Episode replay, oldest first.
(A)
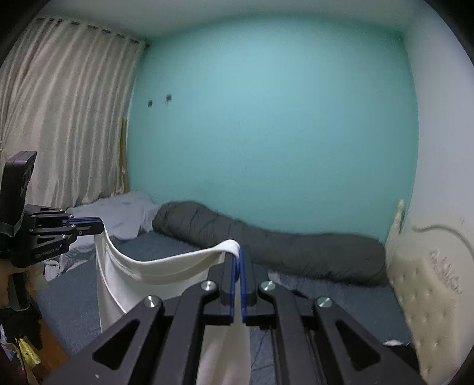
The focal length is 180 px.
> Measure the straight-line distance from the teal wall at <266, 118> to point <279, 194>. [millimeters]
606
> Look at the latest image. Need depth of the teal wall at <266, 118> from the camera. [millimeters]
1296
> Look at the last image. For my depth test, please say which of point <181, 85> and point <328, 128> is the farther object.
point <181, 85>
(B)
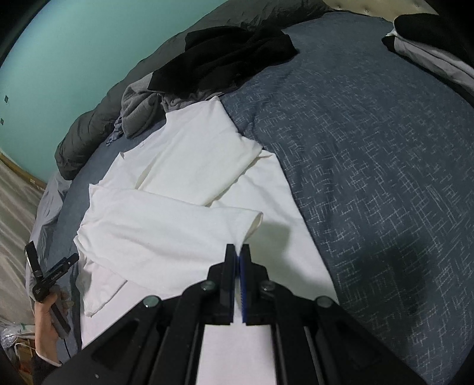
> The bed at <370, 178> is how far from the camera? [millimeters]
138
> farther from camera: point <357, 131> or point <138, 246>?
point <138, 246>
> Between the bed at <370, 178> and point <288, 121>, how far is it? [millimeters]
135
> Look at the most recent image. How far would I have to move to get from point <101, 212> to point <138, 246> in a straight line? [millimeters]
176
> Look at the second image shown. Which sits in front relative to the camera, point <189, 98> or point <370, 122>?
point <370, 122>
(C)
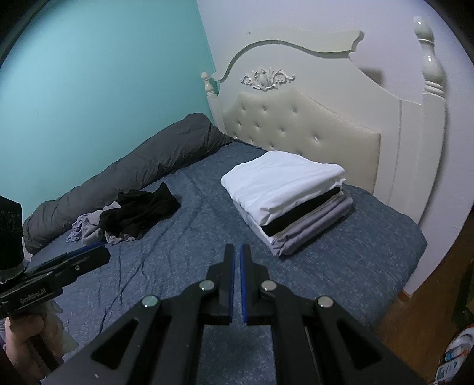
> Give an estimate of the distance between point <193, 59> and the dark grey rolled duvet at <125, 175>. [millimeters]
1002
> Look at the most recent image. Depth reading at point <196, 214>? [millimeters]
720
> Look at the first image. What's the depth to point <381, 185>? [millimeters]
1090
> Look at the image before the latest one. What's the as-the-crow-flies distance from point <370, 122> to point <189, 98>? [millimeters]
395
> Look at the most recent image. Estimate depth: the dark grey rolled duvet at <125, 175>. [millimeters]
993
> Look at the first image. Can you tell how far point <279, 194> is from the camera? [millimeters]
1401
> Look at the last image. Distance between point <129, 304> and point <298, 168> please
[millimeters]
634
